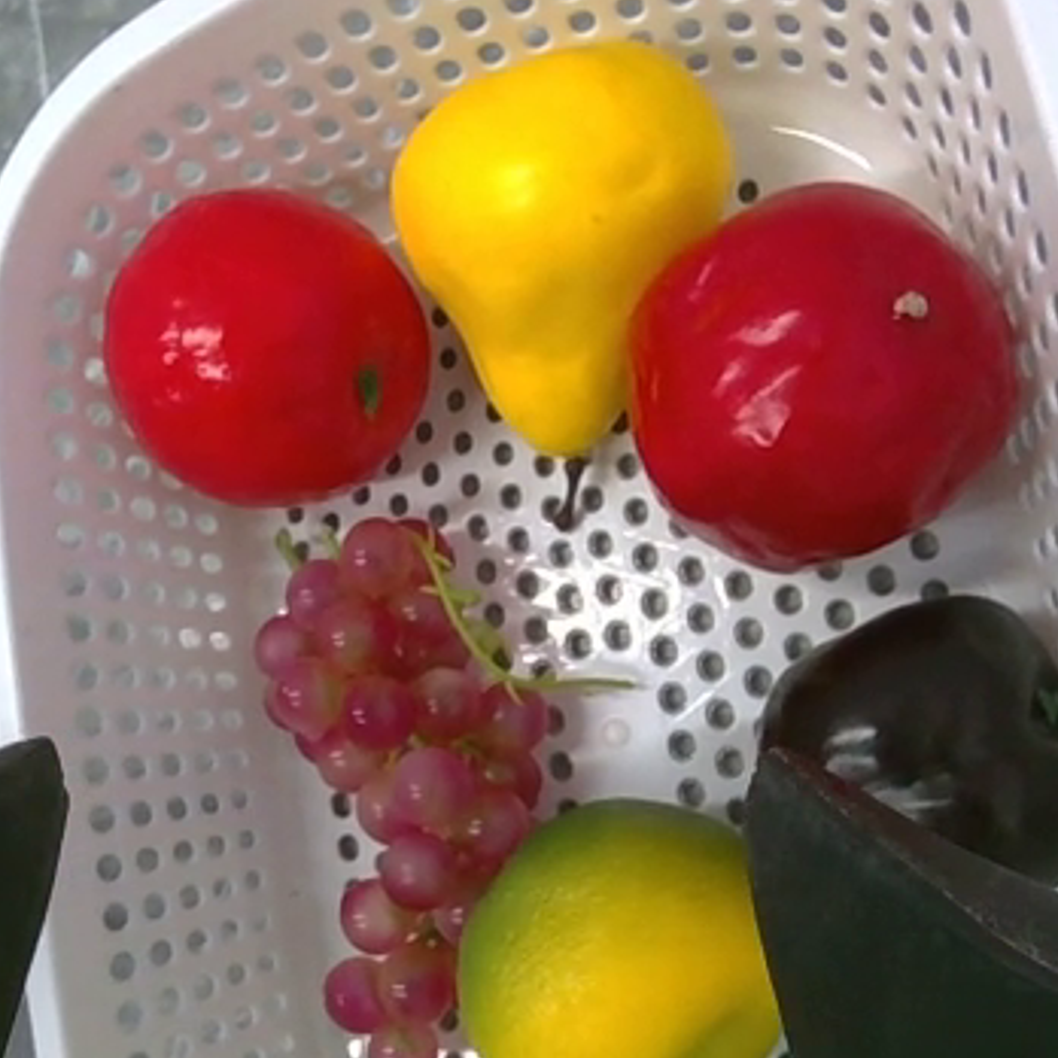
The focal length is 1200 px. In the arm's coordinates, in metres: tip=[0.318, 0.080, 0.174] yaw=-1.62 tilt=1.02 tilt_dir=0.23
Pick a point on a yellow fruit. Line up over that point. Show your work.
Yellow fruit: pixel (573, 168)
Spot straight below the gripper: (693, 752)
Offset right in the picture ≈ -0.008 m
Offset up in the picture ≈ 0.121 m
Picture right, in the arm's axes = (cos(yaw), sin(yaw)) = (cos(-1.62), sin(-1.62)) = (-0.049, -0.999)
Picture up, in the arm's axes = (-sin(yaw), cos(yaw)) = (0.999, -0.049)
Move = offset right × picture right + offset up × picture up = -0.008 × (-0.049, -0.999) + 0.121 × (0.999, -0.049) = (0.121, 0.002) m
New position = tip + move = (0.318, 0.080) + (0.121, 0.002) = (0.439, 0.082) m
Distance to move = √(0.121² + 0.002²) = 0.121 m
Already lined up (within 0.02 m)? 0.121 ≥ 0.02, so no
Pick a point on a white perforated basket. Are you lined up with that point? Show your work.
White perforated basket: pixel (883, 41)
Spot straight below the gripper: (693, 752)
Offset right in the picture ≈ 0.052 m
Offset up in the picture ≈ 0.149 m
Picture right, in the arm's axes = (cos(yaw), sin(yaw)) = (cos(-1.62), sin(-1.62)) = (-0.049, -0.999)
Picture up, in the arm's axes = (-sin(yaw), cos(yaw)) = (0.999, -0.049)
Move = offset right × picture right + offset up × picture up = 0.052 × (-0.049, -0.999) + 0.149 × (0.999, -0.049) = (0.146, -0.059) m
New position = tip + move = (0.318, 0.080) + (0.146, -0.059) = (0.464, 0.021) m
Distance to move = √(0.146² + (-0.059)²) = 0.157 m
Lined up (within 0.02 m)? 0.157 ≥ 0.02, so no
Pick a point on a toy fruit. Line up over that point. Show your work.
Toy fruit: pixel (822, 351)
Spot straight below the gripper: (693, 752)
Offset right in the picture ≈ 0.042 m
Offset up in the picture ≈ 0.073 m
Picture right, in the arm's axes = (cos(yaw), sin(yaw)) = (cos(-1.62), sin(-1.62)) = (-0.049, -0.999)
Picture up, in the arm's axes = (-sin(yaw), cos(yaw)) = (0.999, -0.049)
Move = offset right × picture right + offset up × picture up = 0.042 × (-0.049, -0.999) + 0.073 × (0.999, -0.049) = (0.071, -0.046) m
New position = tip + move = (0.318, 0.080) + (0.071, -0.046) = (0.389, 0.034) m
Distance to move = √(0.071² + (-0.046)²) = 0.085 m
Already lined up (within 0.02 m)? 0.085 ≥ 0.02, so no
